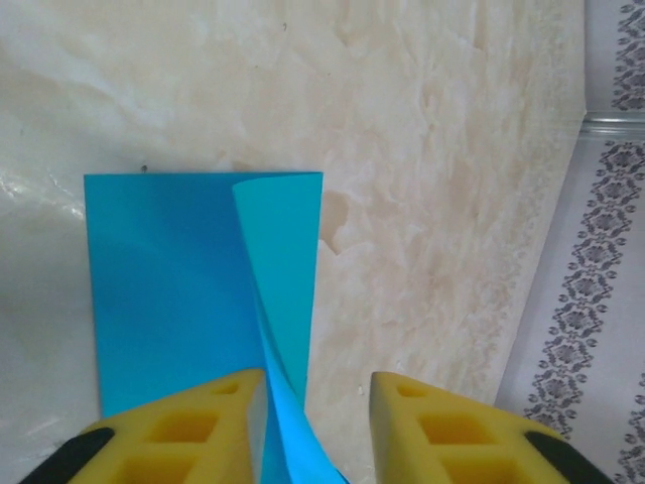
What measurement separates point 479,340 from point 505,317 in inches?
4.38

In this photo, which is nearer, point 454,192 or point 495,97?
point 454,192

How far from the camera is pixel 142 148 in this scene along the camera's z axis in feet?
0.371

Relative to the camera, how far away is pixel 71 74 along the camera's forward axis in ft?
0.313

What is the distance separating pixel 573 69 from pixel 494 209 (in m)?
0.309

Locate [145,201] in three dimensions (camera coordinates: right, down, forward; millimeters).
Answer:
(-49, -13, 115)

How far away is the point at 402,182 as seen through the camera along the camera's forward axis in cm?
23.4

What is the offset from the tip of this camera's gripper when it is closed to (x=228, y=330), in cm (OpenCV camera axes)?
(-3.4, -0.3, 5.4)

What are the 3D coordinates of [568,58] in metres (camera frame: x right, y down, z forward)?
(0.325, -0.239, 0.503)

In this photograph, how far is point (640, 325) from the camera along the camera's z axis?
2.024 ft

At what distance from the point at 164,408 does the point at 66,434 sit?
6.6 cm

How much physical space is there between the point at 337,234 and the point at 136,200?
10.3 cm

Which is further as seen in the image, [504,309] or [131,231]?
[504,309]

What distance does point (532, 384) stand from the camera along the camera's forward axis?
670 millimetres

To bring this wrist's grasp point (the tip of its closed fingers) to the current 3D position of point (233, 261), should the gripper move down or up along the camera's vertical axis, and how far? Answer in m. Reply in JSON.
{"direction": "up", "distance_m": 0.028}

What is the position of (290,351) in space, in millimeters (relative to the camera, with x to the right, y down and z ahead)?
(-12, 49, 185)

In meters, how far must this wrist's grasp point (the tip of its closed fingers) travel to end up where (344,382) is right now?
0.149

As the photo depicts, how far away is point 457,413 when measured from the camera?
0.072 metres

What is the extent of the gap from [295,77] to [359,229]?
8.6cm

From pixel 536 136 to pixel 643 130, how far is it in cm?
38.6

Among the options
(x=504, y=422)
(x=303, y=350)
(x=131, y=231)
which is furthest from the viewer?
(x=303, y=350)

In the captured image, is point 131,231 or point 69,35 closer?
point 69,35

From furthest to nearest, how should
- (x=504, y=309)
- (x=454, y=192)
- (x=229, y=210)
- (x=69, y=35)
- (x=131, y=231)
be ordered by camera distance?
(x=504, y=309)
(x=454, y=192)
(x=229, y=210)
(x=131, y=231)
(x=69, y=35)

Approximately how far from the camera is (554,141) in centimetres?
54.9

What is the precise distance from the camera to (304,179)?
0.545ft

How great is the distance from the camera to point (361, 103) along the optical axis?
0.614ft

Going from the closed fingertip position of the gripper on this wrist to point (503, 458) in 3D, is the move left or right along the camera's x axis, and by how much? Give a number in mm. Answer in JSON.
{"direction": "right", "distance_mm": 27}
